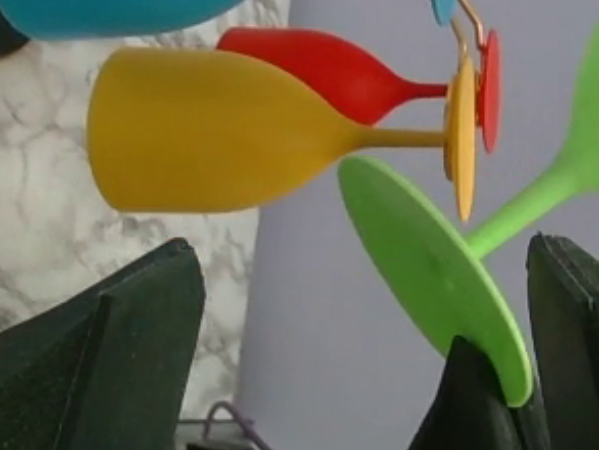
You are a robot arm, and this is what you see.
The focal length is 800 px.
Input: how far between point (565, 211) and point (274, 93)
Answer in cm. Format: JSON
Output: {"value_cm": 63.0}
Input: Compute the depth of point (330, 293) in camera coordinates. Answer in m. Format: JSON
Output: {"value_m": 0.978}
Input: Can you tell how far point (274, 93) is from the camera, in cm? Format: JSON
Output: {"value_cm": 36.4}
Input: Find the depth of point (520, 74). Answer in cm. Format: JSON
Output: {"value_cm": 97.6}
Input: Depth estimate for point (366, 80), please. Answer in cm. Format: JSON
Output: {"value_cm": 46.9}
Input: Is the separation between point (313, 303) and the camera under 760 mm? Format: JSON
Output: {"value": false}
